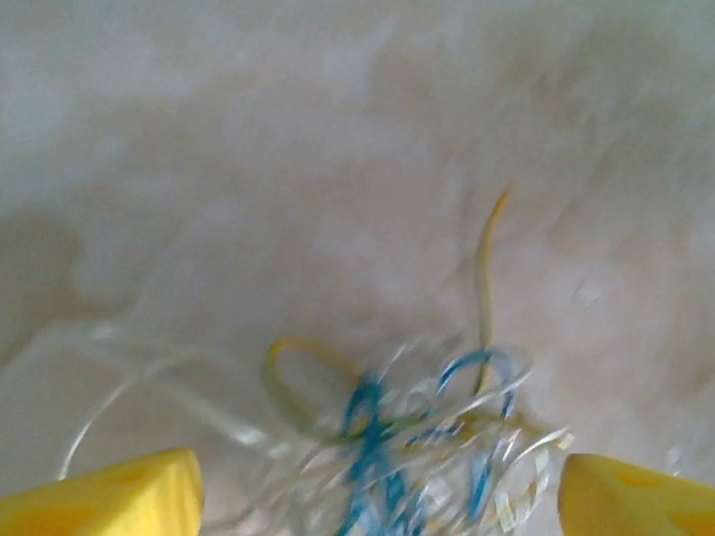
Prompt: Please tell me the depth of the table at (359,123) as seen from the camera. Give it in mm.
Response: The table at (359,123) sits about 138mm away.

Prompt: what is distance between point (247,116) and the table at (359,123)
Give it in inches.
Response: That's roughly 1.1in.

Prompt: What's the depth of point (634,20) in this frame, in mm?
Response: Around 178mm.

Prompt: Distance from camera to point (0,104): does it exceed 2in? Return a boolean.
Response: true

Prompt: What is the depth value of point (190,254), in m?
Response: Approximately 0.121m.

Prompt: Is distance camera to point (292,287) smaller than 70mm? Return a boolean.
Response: false

